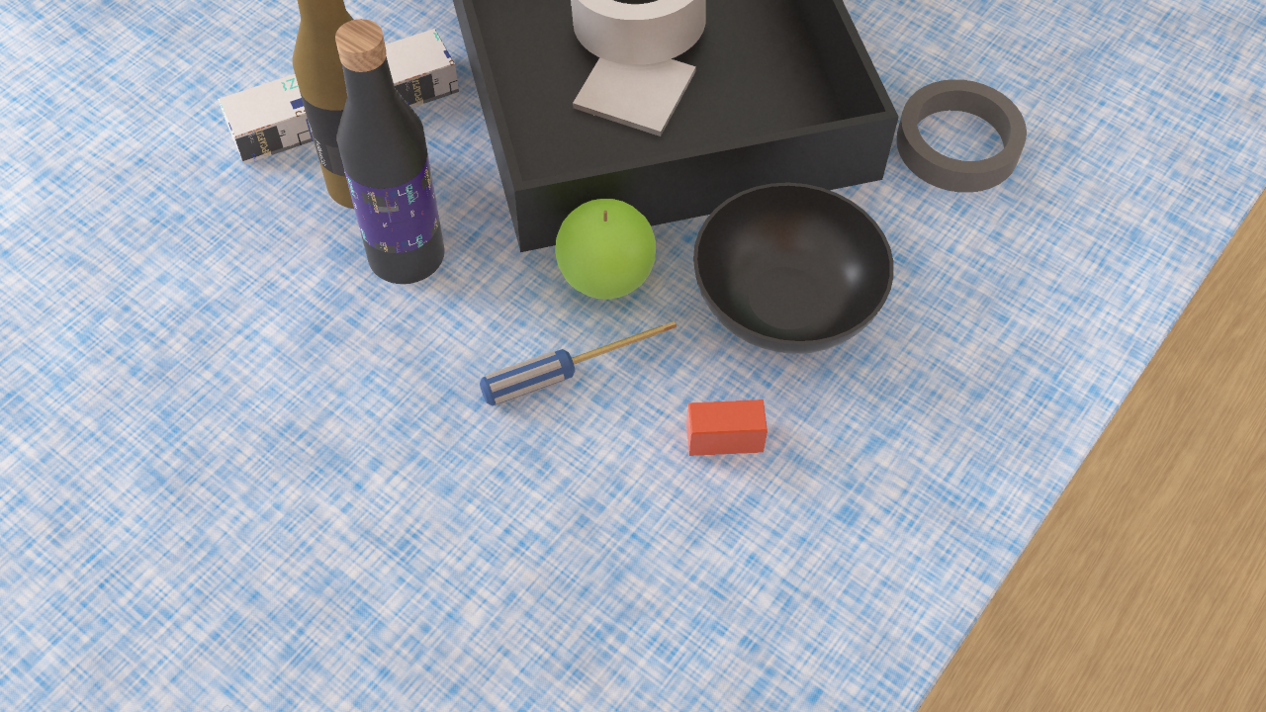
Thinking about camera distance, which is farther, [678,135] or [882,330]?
[678,135]

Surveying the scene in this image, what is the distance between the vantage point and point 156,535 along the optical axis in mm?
935

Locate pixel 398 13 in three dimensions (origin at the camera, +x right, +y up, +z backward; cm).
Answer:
(-20.7, 30.2, -120.4)

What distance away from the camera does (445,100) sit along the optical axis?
1.15 m

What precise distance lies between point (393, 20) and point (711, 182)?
0.35m

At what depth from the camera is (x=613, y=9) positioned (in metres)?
1.13

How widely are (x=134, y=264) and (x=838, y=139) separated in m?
0.55

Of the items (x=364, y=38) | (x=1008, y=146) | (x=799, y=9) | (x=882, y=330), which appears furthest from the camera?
(x=799, y=9)

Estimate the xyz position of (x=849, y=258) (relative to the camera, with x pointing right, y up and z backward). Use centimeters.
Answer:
(16.5, 7.4, -104.4)

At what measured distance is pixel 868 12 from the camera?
1212mm

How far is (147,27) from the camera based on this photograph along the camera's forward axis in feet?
3.91

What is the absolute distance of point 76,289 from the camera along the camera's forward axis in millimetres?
1043

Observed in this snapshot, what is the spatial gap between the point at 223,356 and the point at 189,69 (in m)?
0.30

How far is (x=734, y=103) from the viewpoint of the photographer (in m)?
1.15

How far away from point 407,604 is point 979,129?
60.9 cm

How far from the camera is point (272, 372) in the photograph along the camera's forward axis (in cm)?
100.5
